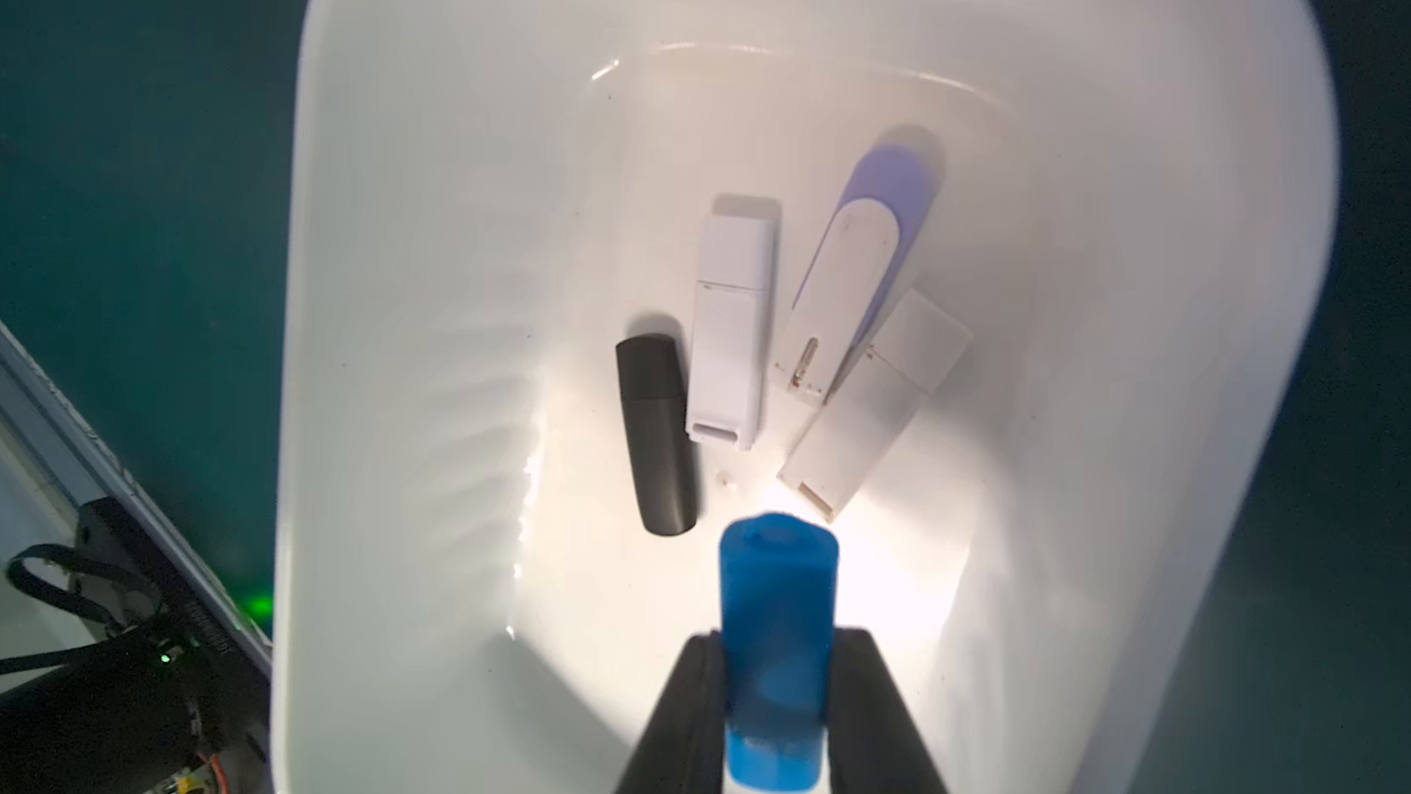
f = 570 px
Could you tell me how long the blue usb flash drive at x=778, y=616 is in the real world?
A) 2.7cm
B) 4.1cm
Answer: B
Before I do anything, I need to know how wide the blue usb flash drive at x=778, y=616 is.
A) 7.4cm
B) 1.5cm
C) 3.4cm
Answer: B
